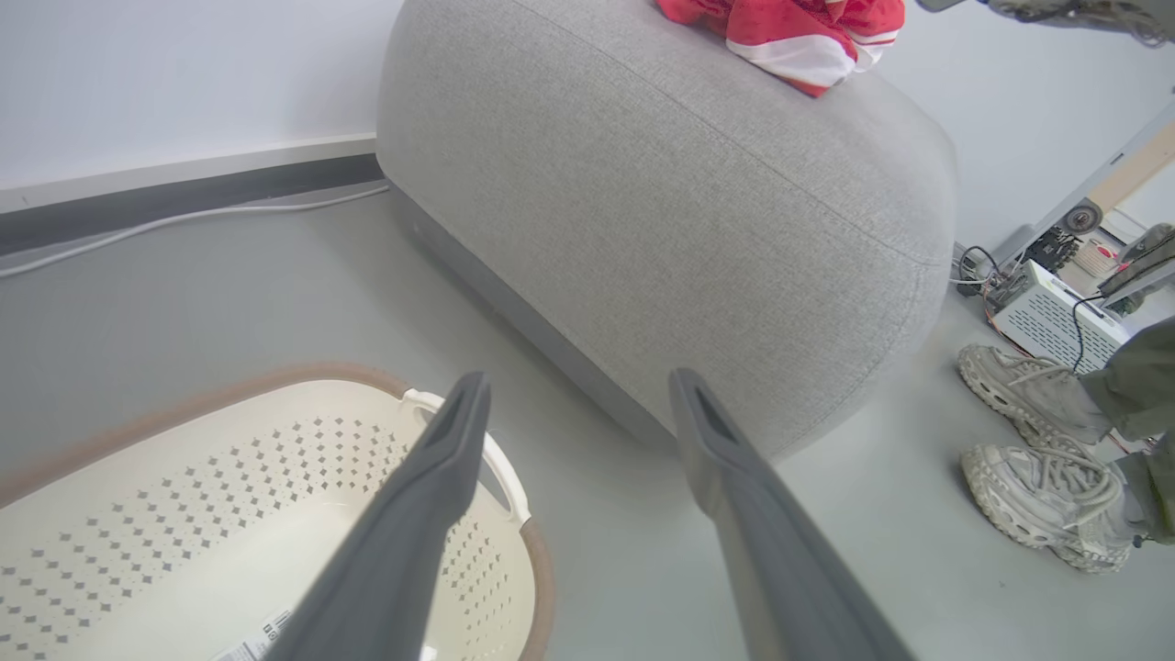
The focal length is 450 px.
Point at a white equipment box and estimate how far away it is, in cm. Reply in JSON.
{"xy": [1055, 322], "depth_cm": 109.0}
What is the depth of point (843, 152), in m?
0.326
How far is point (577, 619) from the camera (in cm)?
38.6
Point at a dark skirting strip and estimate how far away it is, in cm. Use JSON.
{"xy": [184, 197], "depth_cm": 50.2}
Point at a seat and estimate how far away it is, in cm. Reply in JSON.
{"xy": [661, 201], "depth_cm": 33.0}
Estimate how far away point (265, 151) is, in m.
0.544
